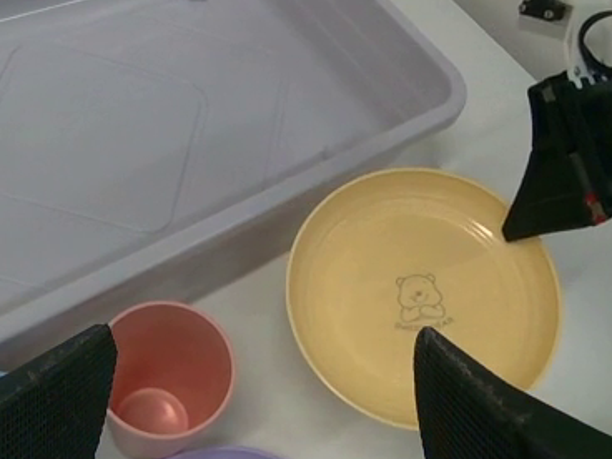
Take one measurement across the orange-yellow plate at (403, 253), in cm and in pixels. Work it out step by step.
True span ≈ 19.6 cm
Edge pixels: (296, 336), (542, 248)
Span in pixels = sqrt((542 - 296)^2 + (336 - 248)^2) = 261 px
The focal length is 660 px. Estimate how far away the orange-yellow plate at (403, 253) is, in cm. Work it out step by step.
Depth = focal length * true span / span in pixels = 660 * 19.6 / 261 = 49.6 cm
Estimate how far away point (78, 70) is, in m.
0.64
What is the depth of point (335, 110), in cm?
70.2
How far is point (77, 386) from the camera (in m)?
0.12
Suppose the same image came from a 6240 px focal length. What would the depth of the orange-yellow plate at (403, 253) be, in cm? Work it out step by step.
Depth = focal length * true span / span in pixels = 6240 * 19.6 / 261 = 468.6 cm
